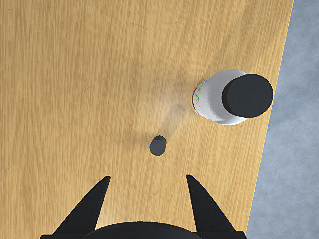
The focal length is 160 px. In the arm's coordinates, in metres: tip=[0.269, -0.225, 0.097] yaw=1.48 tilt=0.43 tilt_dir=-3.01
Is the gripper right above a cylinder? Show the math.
Cylinder: at (157, 145)
Going straight down, the gripper lands at: (158, 147)
Gap right in the picture ≈ -0.001 m
Gap up in the picture ≈ 0.003 m
Picture right, in the arm's axes = (cos(yaw), sin(yaw)) = (cos(1.48), sin(1.48)) = (0.091, 0.996)
Picture up, in the arm's axes = (-sin(yaw), cos(yaw)) = (-0.996, 0.091)
Move = gap right · picture right + gap up · picture up = -0.001 · (0.091, 0.996) + 0.003 · (-0.996, 0.091) = (-0.003, -0.001) m
New position = tip + move = (0.269, -0.225) + (-0.003, -0.001) = (0.266, -0.226) m
Distance to move = √((-0.003)² + (-0.001)²) = 0.003 m
Lined up (within 0.02 m)? 0.003 < 0.02, so yes
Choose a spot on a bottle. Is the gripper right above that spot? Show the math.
Bottle: at (233, 97)
Going straight down, the gripper lands at: (158, 147)
Gap right in the picture ≈ 0.063 m
Gap up in the picture ≈ 0.067 m
Picture right, in the arm's axes = (cos(yaw), sin(yaw)) = (cos(1.48), sin(1.48)) = (0.091, 0.996)
Picture up, in the arm's axes = (-sin(yaw), cos(yaw)) = (-0.996, 0.091)
Move = gap right · picture right + gap up · picture up = 0.063 · (0.091, 0.996) + 0.067 · (-0.996, 0.091) = (-0.061, 0.069) m
New position = tip + move = (0.269, -0.225) + (-0.061, 0.069) = (0.208, -0.156) m
Distance to move = √((-0.061)² + 0.069²) = 0.092 m
Lined up (within 0.02 m)? 0.092 ≥ 0.02, so no
